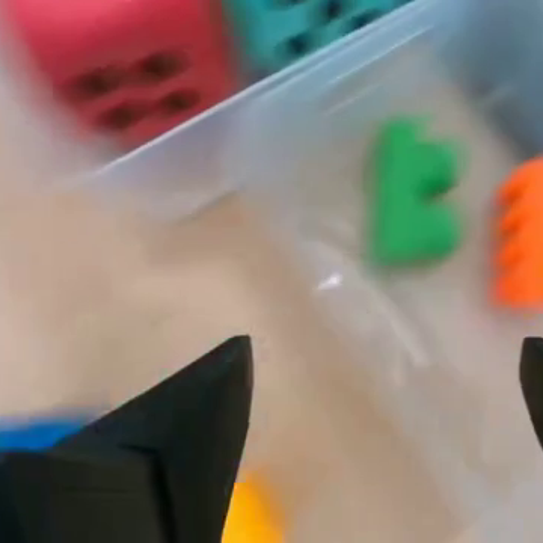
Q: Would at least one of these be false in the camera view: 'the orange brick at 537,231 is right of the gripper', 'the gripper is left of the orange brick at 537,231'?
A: no
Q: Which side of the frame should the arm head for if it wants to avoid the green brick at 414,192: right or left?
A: left
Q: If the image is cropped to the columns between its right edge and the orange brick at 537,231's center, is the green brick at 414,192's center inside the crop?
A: no
